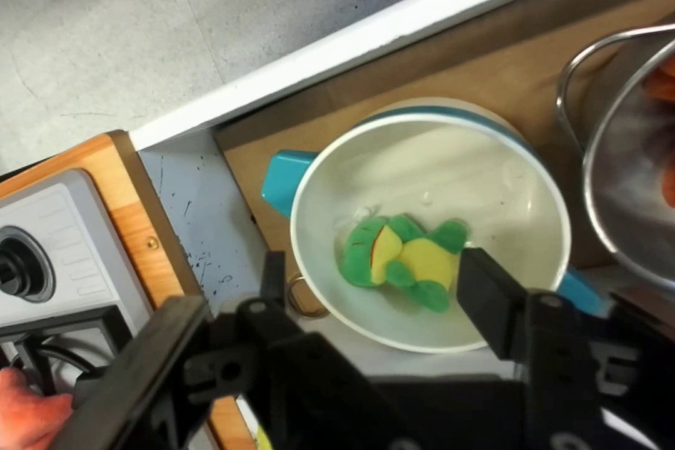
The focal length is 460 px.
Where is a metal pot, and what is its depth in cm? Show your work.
Pixel: (635, 127)
Edge pixels: (629, 30), (629, 269)
Size in the image = 269 - 30 = 239 px
True size ≈ 10.1 cm
Depth = focal length · true size / size in the image = 460 · 10.1 / 239 = 19.4 cm
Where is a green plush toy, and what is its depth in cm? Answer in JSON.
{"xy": [404, 257], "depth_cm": 25.5}
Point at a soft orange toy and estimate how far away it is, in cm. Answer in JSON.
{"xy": [26, 416], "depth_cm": 25.8}
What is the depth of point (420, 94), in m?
0.246
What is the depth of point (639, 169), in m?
0.211
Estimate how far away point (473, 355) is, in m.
0.228
